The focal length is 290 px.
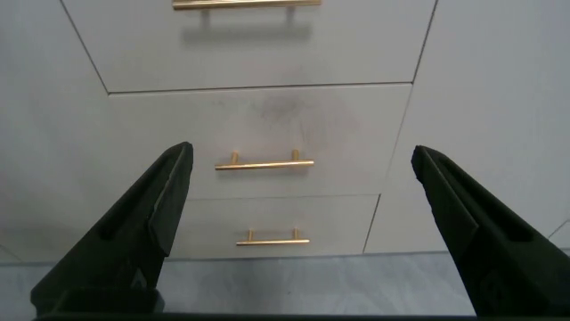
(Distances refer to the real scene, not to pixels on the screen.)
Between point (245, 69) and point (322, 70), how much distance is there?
9.7 centimetres

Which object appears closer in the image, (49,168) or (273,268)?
(49,168)

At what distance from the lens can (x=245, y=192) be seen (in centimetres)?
53.1

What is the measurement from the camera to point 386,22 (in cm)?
32.8

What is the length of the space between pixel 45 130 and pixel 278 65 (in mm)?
350

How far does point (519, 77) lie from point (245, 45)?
1.184 ft

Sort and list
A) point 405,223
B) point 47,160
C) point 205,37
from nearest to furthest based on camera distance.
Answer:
point 205,37
point 47,160
point 405,223

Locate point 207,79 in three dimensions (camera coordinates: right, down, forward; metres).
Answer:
(-0.097, -0.103, 0.369)

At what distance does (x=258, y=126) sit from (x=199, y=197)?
0.663 feet

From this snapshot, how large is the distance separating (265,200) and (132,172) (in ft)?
0.769

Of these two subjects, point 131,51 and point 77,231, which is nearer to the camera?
point 131,51

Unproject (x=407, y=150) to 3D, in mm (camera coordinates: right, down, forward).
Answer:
(200, -18, 472)

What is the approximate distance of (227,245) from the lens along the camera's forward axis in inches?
26.50

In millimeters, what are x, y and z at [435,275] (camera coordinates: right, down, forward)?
(383, 288, 734)

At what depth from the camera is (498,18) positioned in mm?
327

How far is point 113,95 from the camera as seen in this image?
380mm

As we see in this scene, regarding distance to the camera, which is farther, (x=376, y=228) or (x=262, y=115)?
(x=376, y=228)

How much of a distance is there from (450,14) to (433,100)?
11.6 centimetres

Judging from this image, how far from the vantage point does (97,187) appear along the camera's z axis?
51.1 centimetres

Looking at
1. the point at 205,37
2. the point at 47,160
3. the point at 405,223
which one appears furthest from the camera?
the point at 405,223

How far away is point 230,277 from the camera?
0.763 meters

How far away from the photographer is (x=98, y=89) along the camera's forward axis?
0.372m

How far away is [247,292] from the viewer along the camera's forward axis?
0.735m
